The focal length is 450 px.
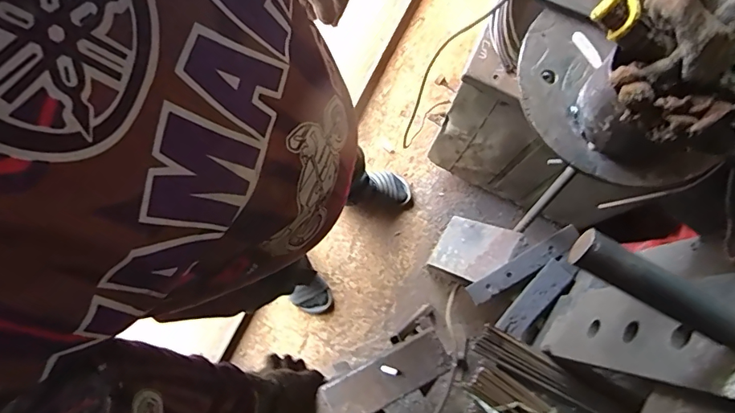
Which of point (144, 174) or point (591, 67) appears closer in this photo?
point (144, 174)

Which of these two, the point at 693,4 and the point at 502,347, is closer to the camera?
the point at 693,4

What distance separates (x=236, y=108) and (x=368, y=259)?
105.7 cm

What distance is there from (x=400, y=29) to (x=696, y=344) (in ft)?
4.299

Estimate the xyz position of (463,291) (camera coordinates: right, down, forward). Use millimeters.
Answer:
(268, 239, 1256)

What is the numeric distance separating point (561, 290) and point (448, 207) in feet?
1.377

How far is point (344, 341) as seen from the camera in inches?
48.83

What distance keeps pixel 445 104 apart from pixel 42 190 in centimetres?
129.4

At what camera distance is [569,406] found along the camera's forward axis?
84.3cm

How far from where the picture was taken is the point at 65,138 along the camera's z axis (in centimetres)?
17.3

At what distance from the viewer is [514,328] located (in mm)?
996

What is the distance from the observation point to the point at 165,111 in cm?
22.3

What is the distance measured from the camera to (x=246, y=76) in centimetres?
26.8

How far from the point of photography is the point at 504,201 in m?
1.312

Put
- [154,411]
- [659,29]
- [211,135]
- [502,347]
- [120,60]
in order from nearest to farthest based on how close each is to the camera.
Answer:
[120,60] < [211,135] < [154,411] < [659,29] < [502,347]

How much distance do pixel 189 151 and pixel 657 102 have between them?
37.5cm

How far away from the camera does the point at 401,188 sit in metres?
1.330

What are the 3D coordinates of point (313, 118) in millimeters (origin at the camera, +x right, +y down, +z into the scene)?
(-38, -61, 319)

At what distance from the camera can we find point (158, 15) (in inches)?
8.07

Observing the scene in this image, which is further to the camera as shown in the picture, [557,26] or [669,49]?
[557,26]

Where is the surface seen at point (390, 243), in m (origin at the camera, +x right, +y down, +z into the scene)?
(0.068, 0.111, 1.315)

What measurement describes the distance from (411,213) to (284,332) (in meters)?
0.500

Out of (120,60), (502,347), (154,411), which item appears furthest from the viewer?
(502,347)
